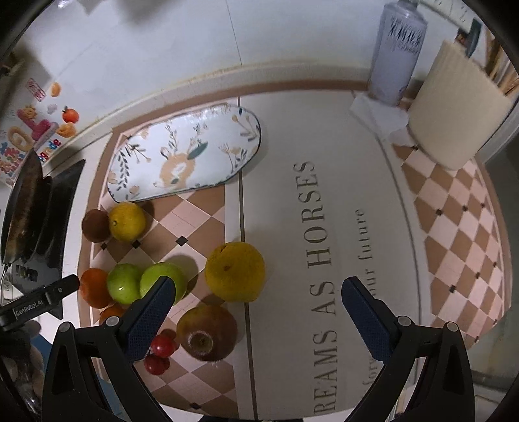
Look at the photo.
grip width for the yellow fruit at 235,267 (cm): 5.8
distance the oval plate at 199,148 to the yellow fruit at 235,267 (cm): 20.6
the oval plate at 199,148 camera range (cm): 29.2
the yellow fruit at 235,267 camera range (cm): 17.7
